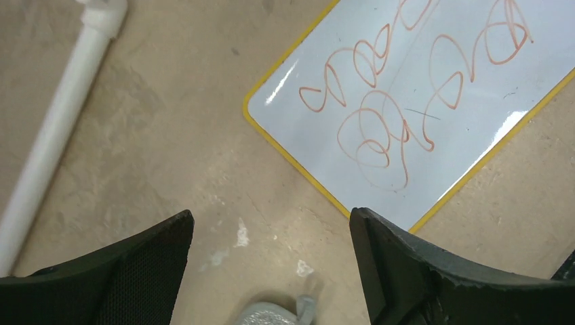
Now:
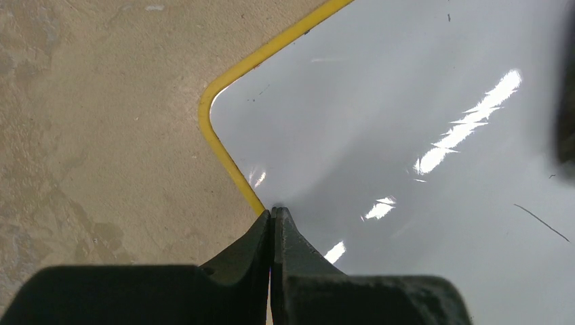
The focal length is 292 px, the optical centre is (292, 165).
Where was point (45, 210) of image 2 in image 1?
[139, 197]
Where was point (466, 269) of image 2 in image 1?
[365, 197]
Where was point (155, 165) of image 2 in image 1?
[199, 162]
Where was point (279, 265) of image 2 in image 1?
on the gripper
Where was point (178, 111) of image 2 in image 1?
[211, 133]
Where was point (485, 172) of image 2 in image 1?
[360, 142]
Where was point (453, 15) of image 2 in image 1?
[327, 76]
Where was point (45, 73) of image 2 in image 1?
[149, 124]
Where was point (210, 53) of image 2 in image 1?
[226, 105]
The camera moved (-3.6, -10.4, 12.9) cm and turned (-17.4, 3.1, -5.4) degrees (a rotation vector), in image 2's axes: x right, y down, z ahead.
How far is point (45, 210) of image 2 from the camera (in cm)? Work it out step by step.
Same point in image 1: (139, 197)
Lens distortion: small
With the camera's turn undone = (139, 197) rotated by (17.4, -3.1, 5.4) degrees = (117, 91)
Parallax in y = 91 - 210 = -119 px
Pixels from centre = 91 - 165 = -74 px
Depth = (focal length * move down - pixels from centre * move ahead) / parallax = (292 * (-10.4) - (-74) * 12.9) / (-119) = (-3036.8 - (-954.6)) / (-119) = -2082.2 / (-119) = 17.5 cm
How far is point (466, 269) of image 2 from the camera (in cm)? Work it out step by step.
Same point in image 1: (365, 197)
Lens distortion: small
With the camera's turn undone = (365, 197) rotated by (17.4, -3.1, 5.4) degrees = (350, 114)
Parallax in y = 114 - 269 = -155 px
Pixels from centre = 114 - 165 = -51 px
Depth = (focal length * move down - pixels from centre * move ahead) / parallax = (292 * (-10.4) - (-51) * 12.9) / (-155) = (-3036.8 - (-657.9)) / (-155) = -2378.9 / (-155) = 15.3 cm
